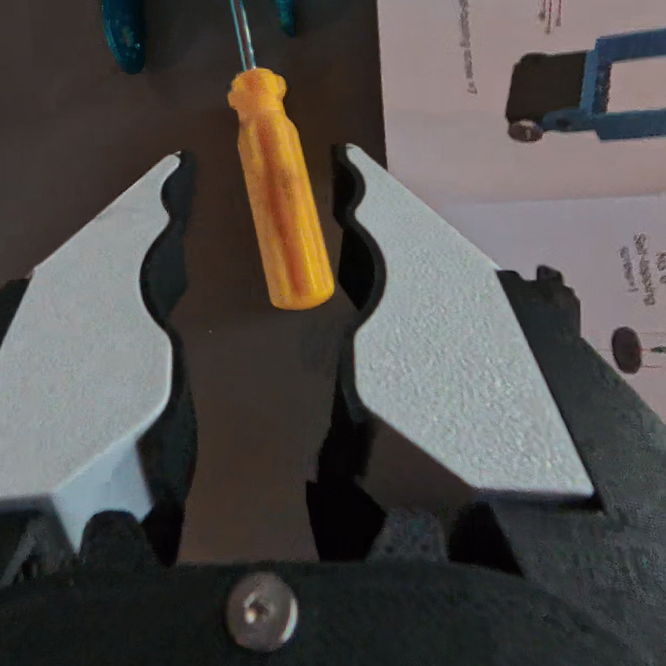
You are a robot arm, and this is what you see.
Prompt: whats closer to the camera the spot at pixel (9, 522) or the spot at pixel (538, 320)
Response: The spot at pixel (9, 522).

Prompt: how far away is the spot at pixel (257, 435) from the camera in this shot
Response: About 16.5 centimeters.

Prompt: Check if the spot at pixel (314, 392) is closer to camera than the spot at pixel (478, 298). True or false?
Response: False.

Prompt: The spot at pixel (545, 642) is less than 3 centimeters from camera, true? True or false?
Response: False.

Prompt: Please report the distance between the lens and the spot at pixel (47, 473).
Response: About 6.7 centimeters.

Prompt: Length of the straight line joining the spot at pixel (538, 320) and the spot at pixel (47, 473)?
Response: About 6.8 centimeters.

